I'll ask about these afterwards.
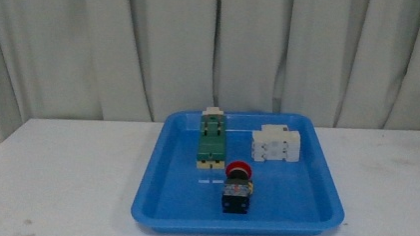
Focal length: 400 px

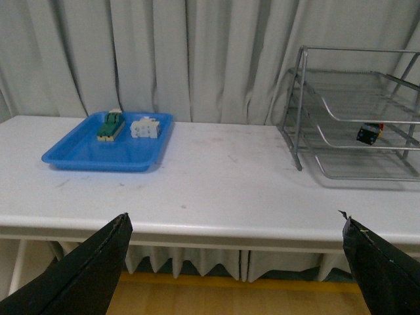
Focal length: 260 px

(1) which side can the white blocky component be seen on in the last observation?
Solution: left
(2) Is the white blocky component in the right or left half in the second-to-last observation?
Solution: right
